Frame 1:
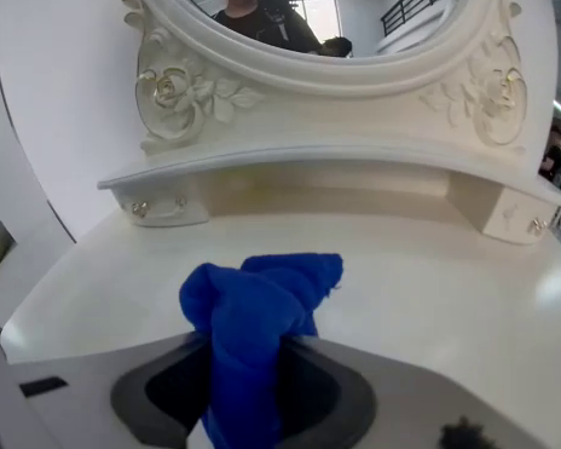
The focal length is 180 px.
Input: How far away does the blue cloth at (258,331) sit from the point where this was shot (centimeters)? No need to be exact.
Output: Roughly 8 cm
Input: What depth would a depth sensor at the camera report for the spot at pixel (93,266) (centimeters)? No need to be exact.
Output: Roughly 17 cm
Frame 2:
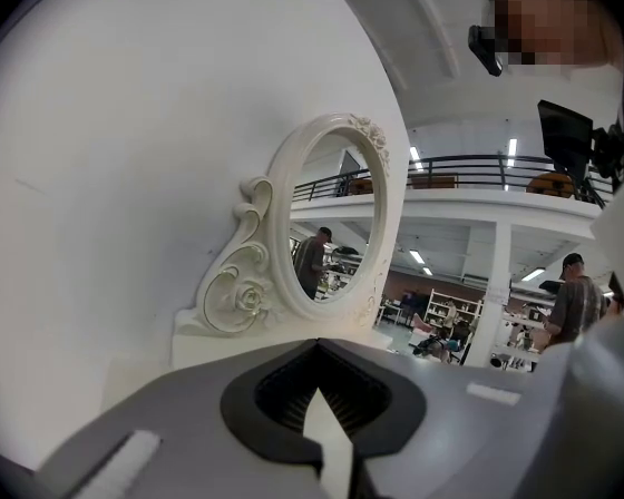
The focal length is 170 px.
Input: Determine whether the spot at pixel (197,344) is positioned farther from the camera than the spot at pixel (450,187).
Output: No
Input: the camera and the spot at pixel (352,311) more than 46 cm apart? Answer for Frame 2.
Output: Yes
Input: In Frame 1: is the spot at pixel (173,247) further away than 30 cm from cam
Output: No
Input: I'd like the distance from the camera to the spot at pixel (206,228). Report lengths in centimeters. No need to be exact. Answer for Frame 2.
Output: Roughly 29 cm
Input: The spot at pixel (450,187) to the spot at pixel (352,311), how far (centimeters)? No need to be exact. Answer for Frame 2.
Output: Roughly 313 cm
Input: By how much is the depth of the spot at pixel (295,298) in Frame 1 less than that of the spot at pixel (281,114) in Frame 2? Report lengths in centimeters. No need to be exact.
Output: 25 cm
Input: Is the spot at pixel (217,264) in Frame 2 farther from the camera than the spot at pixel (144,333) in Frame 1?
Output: Yes
